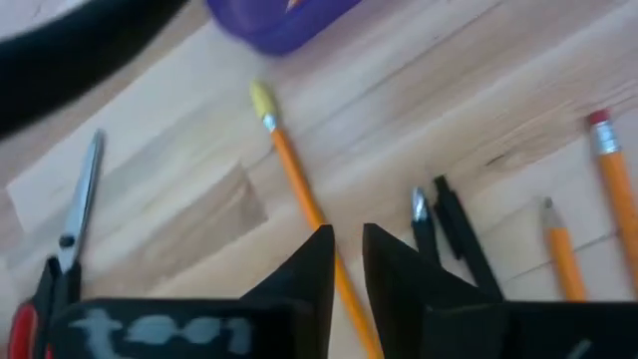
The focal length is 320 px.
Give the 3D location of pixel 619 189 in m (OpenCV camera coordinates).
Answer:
(0.135, 0.003, 0.145)

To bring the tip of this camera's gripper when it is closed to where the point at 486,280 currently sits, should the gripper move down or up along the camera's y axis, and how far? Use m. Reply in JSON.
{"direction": "down", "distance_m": 0.028}

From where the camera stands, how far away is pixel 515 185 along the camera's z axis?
157mm

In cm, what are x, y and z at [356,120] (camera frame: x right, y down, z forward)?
(1.9, -3.5, 17.9)

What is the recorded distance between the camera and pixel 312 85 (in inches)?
7.34

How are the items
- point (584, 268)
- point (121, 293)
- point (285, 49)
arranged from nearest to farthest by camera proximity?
point (584, 268), point (285, 49), point (121, 293)

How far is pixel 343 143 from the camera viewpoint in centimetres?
18.1

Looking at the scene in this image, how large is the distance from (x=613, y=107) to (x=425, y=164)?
3.41 inches

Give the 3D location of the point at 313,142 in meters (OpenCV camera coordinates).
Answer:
(-0.004, -0.023, 0.186)

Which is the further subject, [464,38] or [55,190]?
[55,190]

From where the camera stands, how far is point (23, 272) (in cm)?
24.8

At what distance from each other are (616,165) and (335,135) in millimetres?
133

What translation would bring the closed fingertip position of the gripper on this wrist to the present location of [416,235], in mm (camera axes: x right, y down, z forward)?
(39, 8, 56)

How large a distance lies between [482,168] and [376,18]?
3.89 inches

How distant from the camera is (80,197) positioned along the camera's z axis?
0.761ft

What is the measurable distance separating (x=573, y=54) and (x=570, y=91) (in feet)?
0.06

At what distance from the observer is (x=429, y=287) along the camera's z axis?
65 millimetres

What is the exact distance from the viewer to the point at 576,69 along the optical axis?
0.15 metres

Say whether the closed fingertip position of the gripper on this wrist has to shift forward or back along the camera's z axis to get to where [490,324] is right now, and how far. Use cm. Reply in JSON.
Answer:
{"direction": "back", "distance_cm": 6.8}

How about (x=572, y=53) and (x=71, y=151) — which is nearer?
(x=572, y=53)

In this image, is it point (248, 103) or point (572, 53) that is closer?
point (572, 53)

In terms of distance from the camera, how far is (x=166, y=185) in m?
0.21

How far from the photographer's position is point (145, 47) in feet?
0.72

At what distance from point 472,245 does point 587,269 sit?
0.05m

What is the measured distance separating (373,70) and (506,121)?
7.3 centimetres

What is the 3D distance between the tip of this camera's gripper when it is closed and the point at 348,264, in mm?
75

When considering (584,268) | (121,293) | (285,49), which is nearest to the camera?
(584,268)
